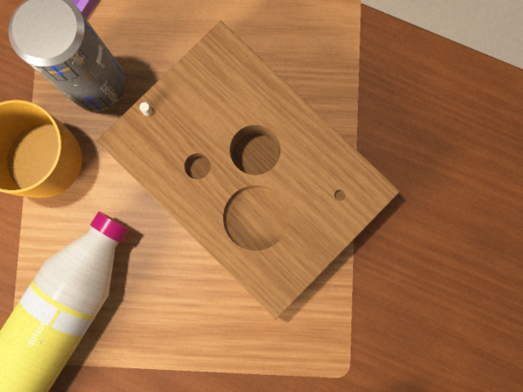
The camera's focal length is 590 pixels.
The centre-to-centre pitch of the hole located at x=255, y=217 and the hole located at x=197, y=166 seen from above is 65 millimetres.
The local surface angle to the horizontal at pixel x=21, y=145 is 0 degrees.
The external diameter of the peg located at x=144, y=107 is 8 millimetres.
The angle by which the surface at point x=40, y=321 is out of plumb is 88 degrees.
